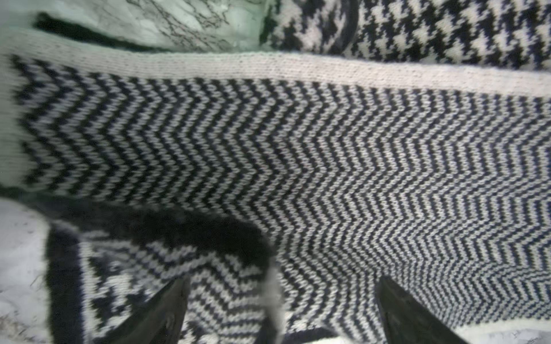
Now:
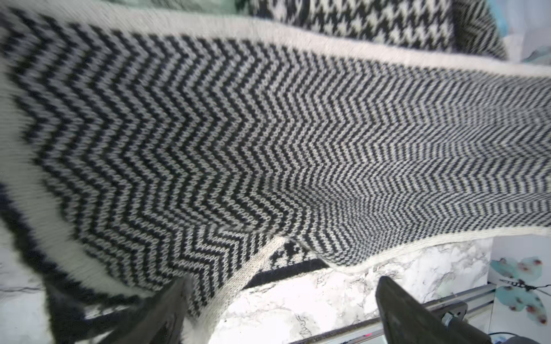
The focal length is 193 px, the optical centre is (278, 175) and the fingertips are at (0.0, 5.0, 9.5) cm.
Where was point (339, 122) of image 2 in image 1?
[390, 169]
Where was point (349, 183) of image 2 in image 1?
[396, 242]
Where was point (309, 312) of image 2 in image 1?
out of view
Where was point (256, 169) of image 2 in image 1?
[272, 226]
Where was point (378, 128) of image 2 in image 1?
[442, 177]
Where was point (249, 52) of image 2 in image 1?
[269, 93]
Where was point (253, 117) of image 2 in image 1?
[270, 168]
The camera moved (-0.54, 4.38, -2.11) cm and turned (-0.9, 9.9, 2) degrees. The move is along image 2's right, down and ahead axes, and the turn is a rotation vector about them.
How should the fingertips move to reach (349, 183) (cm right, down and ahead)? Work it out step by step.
In image 1: (396, 242)
Lens distortion: small
Without the rotation = (396, 242) rotated by (0.9, -9.9, -2) degrees = (356, 230)
Parallax in y = 230 - 183 = 47 px
Pixels from centre = 230 - 175 = 55 px
Depth = (focal length * move down - pixels from centre * move ahead) / parallax = (193 * 4.38 - 55 * (-2.11)) / 47 = (845.34 - (-116.05)) / 47 = 961.39 / 47 = 20.5 cm
Right of the camera = (x - centre x) * depth / focal length = (349 - 278) * 20.5 / 193 = 7.5 cm
Down from the camera = (y - centre y) * depth / focal length = (183 - 175) * 20.5 / 193 = 0.8 cm
Offset = (right, down, depth) - fingertips = (7.5, 0.8, 20.5) - (0.0, 5.0, 9.5) = (7.5, -4.2, 11.0) cm
Is that point where the fingertips would close? no
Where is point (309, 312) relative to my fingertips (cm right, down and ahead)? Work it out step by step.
In image 1: out of view, so can't triangulate
Estimated depth: about 23.6 cm
Right of the camera: about 3.9 cm
Down from the camera: about 15.8 cm
Offset = (right, down, depth) - fingertips = (3.9, 15.8, 23.6) - (0.0, 5.0, 9.5) = (3.9, 10.8, 14.1) cm
Is that point where the fingertips would close? no
